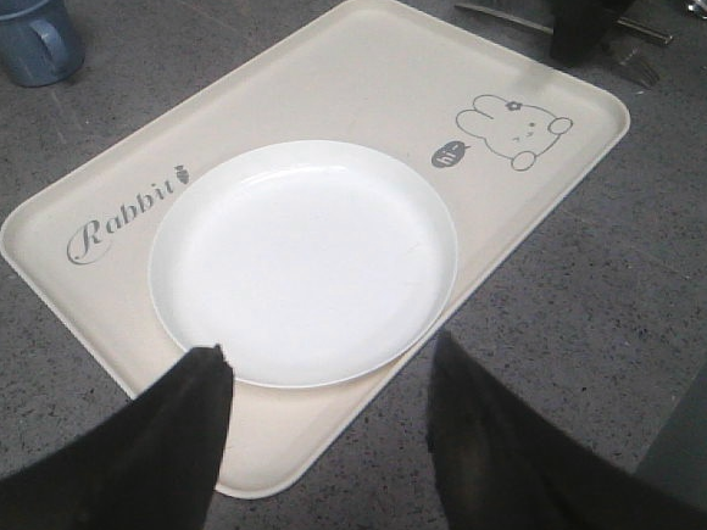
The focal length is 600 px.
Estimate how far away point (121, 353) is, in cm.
34.1
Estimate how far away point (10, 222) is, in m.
0.394
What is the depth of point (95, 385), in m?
0.333
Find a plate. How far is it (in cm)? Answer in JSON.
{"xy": [306, 256], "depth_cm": 37.4}
